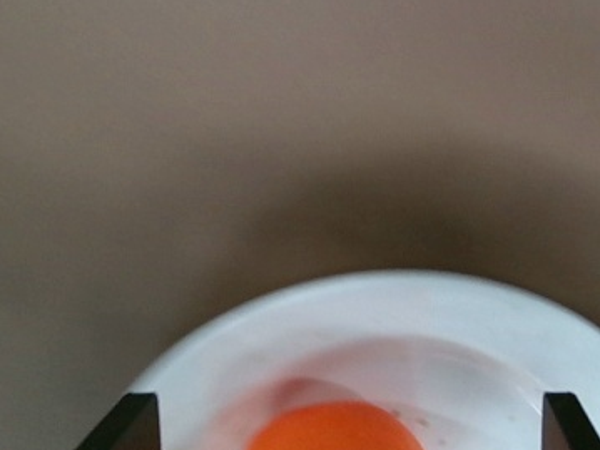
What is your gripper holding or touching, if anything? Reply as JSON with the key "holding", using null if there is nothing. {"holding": null}
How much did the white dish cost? Can't tell from the photo.
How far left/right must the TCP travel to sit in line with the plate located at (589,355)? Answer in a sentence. It's 0.080m to the right.
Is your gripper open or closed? Open.
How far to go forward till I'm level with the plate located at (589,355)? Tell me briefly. 0.066m in the pointing direction.
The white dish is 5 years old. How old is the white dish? 5 years.
